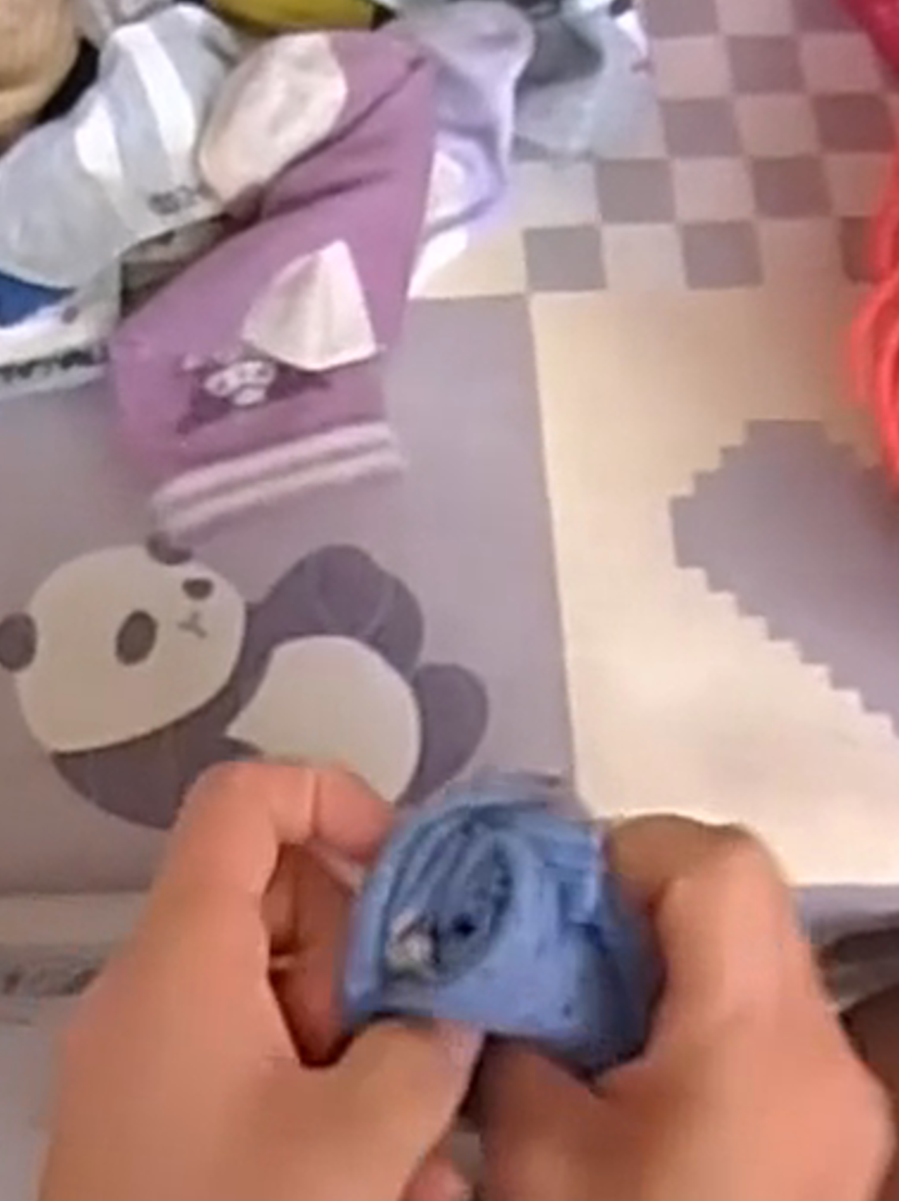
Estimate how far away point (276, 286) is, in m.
0.526
